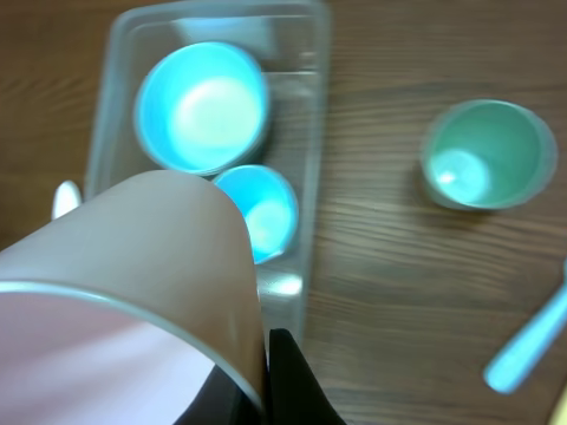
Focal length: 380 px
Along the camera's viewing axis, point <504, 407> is 12.7 inches out.
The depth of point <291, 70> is 15.4 inches.
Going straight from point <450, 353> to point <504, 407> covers 2.2 inches.
